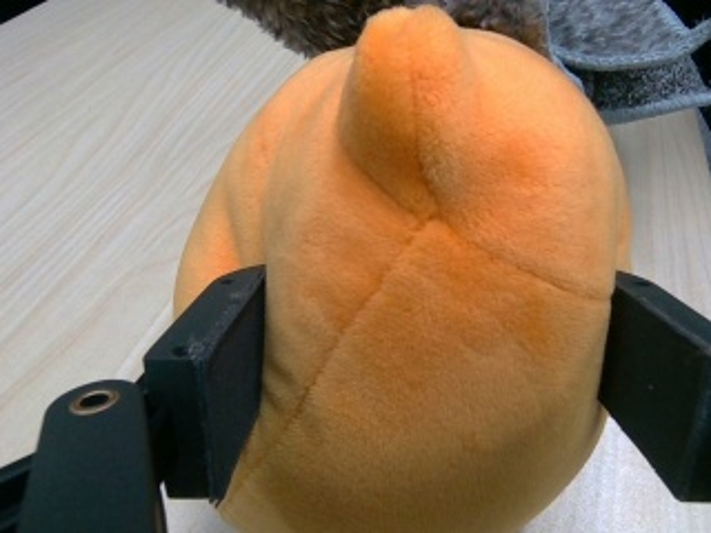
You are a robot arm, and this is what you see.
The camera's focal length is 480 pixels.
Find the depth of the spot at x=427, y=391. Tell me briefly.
The z-distance from the camera to the spot at x=427, y=391 is 0.072 m.

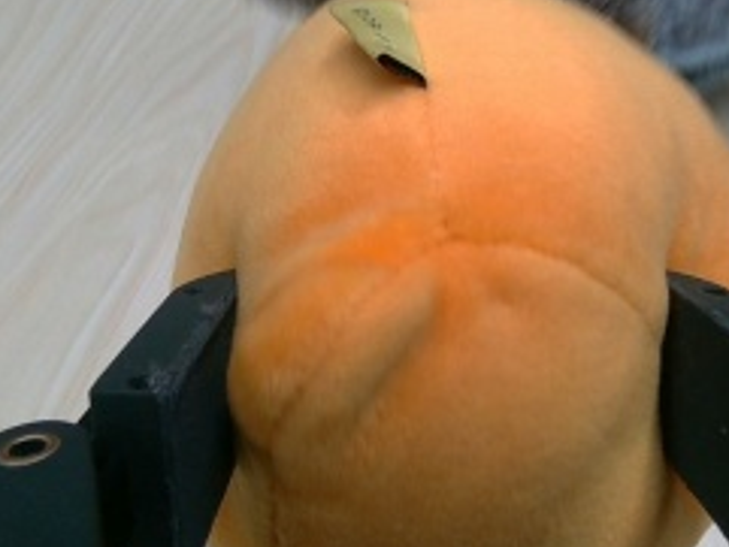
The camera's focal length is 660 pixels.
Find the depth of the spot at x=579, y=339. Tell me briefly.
The z-distance from the camera to the spot at x=579, y=339 is 0.075 m.

